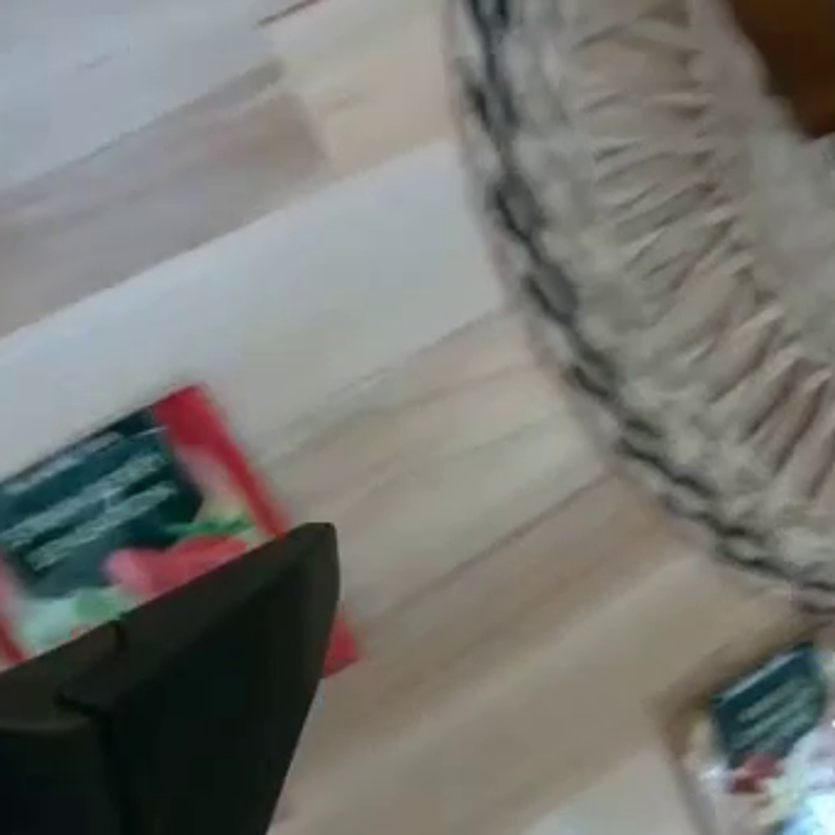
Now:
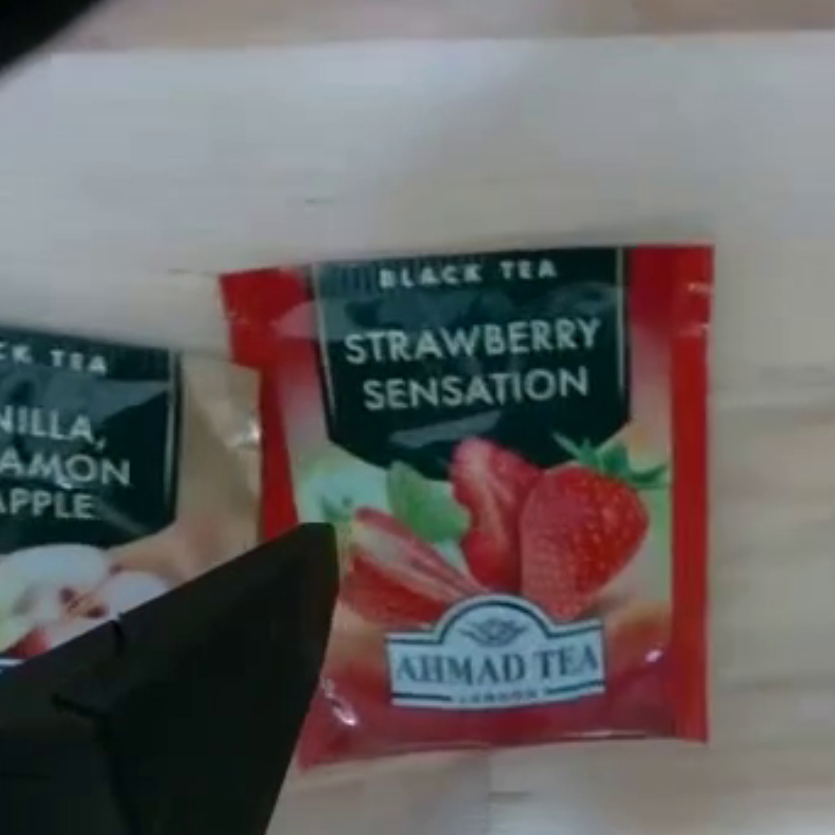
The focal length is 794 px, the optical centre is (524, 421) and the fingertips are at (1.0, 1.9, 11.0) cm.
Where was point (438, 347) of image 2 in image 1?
[65, 512]
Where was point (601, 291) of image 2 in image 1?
[151, 434]
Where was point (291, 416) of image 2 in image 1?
out of view
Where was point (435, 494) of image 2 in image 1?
[108, 596]
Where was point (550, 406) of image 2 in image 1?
[154, 511]
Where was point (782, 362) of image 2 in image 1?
[281, 424]
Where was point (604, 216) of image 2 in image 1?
[129, 395]
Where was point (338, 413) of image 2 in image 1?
[24, 579]
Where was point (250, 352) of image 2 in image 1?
out of view
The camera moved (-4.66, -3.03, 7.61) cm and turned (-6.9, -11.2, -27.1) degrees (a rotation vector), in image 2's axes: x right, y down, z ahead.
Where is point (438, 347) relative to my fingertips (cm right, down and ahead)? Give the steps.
Same point in image 1: (65, 512)
Lens distortion: small
Corrected for the turn = (65, 512) rotated by (6.9, 11.2, 27.1) degrees = (275, 248)
Disparity in x = 275 - 438 = -163 px
Pixels from centre = 275 - 524 = -249 px
Depth = (focal length * move right - pixels from centre * move ahead) / disparity = (794 * (-4.66) - (-249) * 7.61) / (-163) = (-3700.04 - (-1894.89)) / (-163) = -1805.15 / (-163) = 11.1 cm
Right of the camera = (x - centre x) * depth / focal length = (438 - 524) * 11.1 / 794 = -1.2 cm
Down from the camera = (y - centre y) * depth / focal length = (347 - 421) * 11.1 / 794 = -1.0 cm
From the fingertips = (right, down, depth) - fingertips = (-1.2, -1.0, 11.1) - (1.0, 1.9, 11.0) = (-2.2, -2.9, 0.1) cm
If I closed now, would that point be between the fingertips? no
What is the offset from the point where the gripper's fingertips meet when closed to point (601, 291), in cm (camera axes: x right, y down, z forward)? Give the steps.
Same point in image 1: (151, 434)
Lens distortion: small
Corrected for the turn = (151, 434) rotated by (6.9, 11.2, 27.1) degrees = (371, 215)
Disparity in x = 371 - 601 = -230 px
Pixels from centre = 371 - 524 = -153 px
Depth = (focal length * move right - pixels from centre * move ahead) / disparity = (794 * (-4.66) - (-153) * 7.61) / (-230) = (-3700.04 - (-1164.33)) / (-230) = -2535.71 / (-230) = 11.0 cm
Right of the camera = (x - centre x) * depth / focal length = (601 - 524) * 11.0 / 794 = 1.1 cm
Down from the camera = (y - centre y) * depth / focal length = (291 - 421) * 11.0 / 794 = -1.8 cm
From the fingertips = (right, down, depth) - fingertips = (1.1, -1.8, 11.0) - (1.0, 1.9, 11.0) = (0.1, -3.7, 0.0) cm
If I closed now, would that point be between the fingertips? no
